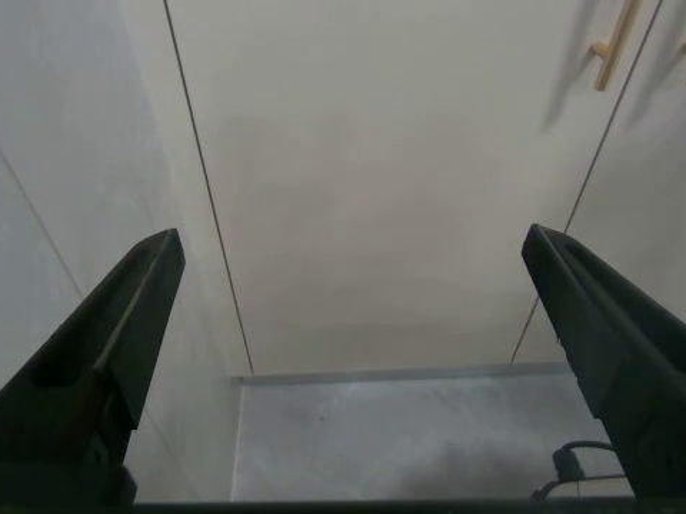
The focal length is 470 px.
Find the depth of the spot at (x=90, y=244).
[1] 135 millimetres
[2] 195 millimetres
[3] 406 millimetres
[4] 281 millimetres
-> [4]
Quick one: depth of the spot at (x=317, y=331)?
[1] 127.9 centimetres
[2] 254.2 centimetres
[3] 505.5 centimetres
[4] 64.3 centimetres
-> [4]
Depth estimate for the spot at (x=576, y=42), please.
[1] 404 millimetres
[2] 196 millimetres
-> [1]
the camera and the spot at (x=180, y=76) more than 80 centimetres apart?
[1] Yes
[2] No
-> [2]
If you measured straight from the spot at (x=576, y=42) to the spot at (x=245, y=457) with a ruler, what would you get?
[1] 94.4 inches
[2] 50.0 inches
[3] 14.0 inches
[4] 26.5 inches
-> [4]
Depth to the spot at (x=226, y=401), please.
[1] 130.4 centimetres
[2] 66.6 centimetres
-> [2]
